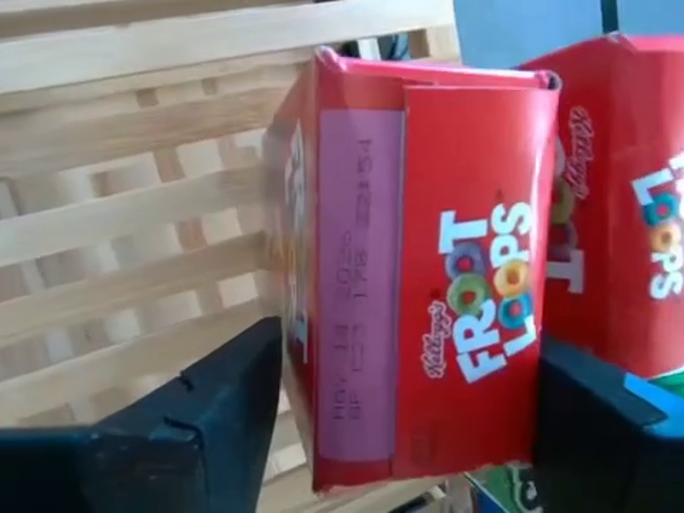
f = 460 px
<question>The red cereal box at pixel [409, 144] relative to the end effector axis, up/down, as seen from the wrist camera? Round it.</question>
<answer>up 5cm</answer>
